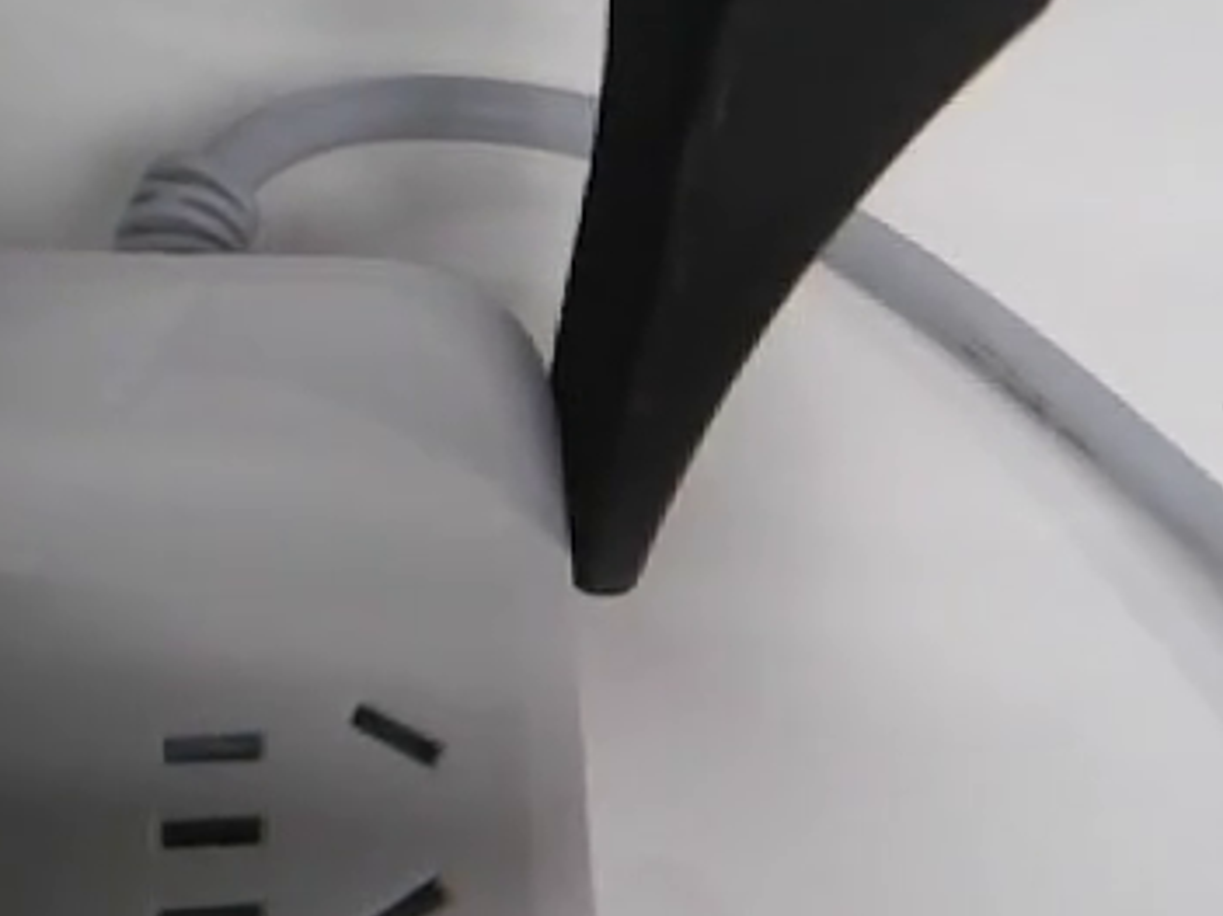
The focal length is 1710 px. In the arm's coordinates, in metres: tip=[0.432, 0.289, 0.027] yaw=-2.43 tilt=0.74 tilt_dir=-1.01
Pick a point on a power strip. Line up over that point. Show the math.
Power strip: at (193, 548)
Where the gripper would land: (530, 857)
Error right in the picture ≈ -0.029 m
Error up in the picture ≈ 0.024 m
Picture right, in the arm's axes = (cos(yaw), sin(yaw)) = (cos(-2.43), sin(-2.43)) = (-0.757, -0.653)
Picture up, in the arm's axes = (-sin(yaw), cos(yaw)) = (0.653, -0.757)
Move = error right * picture right + error up * picture up = -0.029 * (-0.757, -0.653) + 0.024 * (0.653, -0.757) = (0.038, 0.001) m
New position = tip + move = (0.432, 0.289) + (0.038, 0.001) = (0.470, 0.290) m
Length of the move = sqrt(0.038^2 + 0.001^2) = 0.038 m
Already lined up (within 0.02 m)? 0.038 >= 0.02, so no
